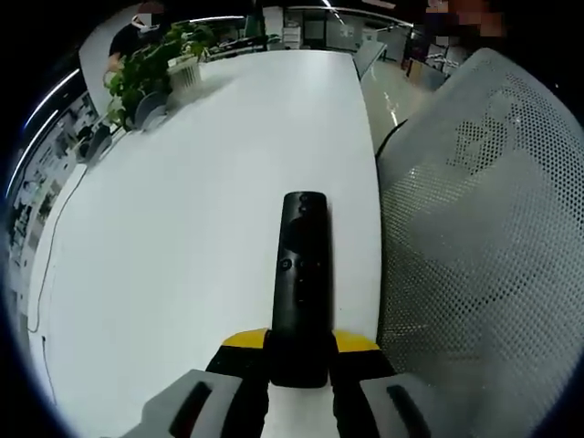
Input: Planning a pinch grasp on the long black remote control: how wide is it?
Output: 0.035 metres
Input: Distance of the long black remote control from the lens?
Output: 0.100 metres
